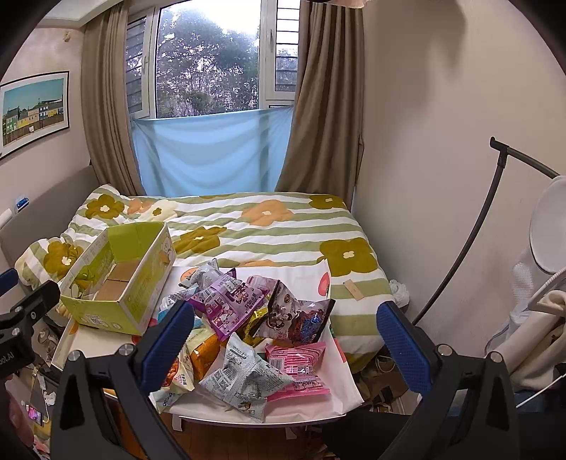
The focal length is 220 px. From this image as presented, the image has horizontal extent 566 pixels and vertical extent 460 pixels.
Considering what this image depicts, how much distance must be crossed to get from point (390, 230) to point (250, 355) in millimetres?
1056

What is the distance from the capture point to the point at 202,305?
414 mm

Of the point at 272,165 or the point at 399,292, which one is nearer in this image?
the point at 399,292

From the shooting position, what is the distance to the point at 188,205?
54.18 inches

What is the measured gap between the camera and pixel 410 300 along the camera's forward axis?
0.878 meters

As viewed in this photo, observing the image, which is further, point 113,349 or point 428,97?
point 428,97

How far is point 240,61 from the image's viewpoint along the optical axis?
1.220 meters

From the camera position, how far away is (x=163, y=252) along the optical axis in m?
0.545

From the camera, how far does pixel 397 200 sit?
3.345 ft

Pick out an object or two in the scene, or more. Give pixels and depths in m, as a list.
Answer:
- grey printed packet [244, 380]: 0.271 m
- pink packet [299, 366]: 0.330 m
- purple bag [226, 306]: 0.415 m

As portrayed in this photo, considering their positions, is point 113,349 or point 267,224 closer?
point 113,349

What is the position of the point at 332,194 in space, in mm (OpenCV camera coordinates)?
(386, -371, 1665)

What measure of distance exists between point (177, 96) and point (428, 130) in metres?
1.735

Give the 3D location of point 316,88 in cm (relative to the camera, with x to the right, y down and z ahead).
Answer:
(22.3, -102.1, 118.4)

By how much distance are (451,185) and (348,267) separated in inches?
21.64

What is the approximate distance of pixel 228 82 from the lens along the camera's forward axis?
130.8cm

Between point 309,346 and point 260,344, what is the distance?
0.093m

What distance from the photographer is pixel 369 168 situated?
4.300 feet
